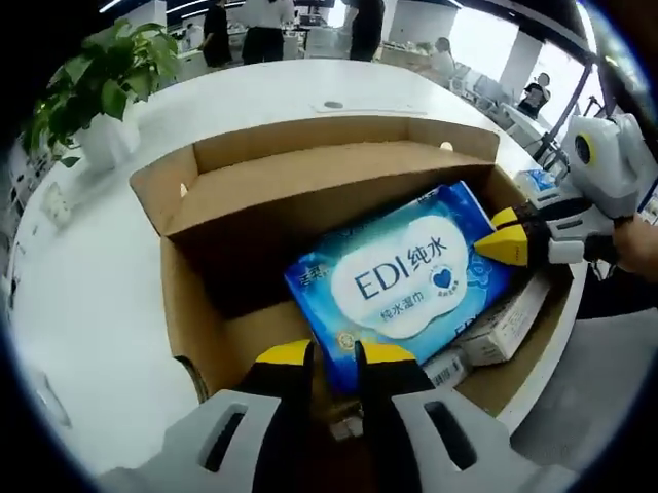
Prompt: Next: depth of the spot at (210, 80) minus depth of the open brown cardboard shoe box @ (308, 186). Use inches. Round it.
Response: 14 inches

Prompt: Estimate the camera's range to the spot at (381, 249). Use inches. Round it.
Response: 6 inches

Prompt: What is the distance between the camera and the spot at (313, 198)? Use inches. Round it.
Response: 5 inches

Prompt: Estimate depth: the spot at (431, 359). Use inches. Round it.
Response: 5 inches

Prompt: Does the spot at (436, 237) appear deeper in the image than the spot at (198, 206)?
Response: Yes

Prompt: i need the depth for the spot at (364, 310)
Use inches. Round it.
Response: 5 inches

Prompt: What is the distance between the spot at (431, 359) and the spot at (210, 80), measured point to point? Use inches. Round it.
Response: 35 inches

